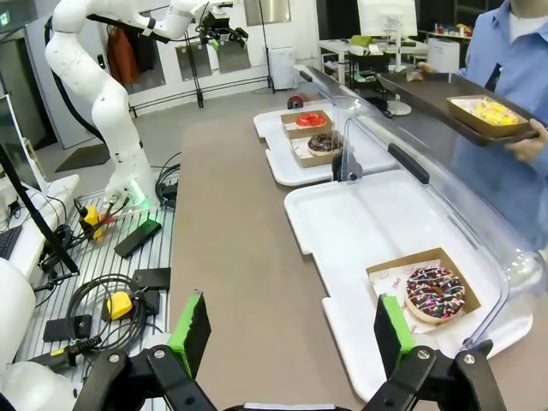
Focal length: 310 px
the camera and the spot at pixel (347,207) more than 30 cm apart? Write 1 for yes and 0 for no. 1
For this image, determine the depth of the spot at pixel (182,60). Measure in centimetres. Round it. 392 cm
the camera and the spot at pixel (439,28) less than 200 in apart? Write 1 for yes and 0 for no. 1
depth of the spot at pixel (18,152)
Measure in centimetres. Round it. 71 cm
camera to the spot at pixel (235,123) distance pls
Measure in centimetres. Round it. 105 cm
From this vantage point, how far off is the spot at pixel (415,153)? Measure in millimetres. 395 mm
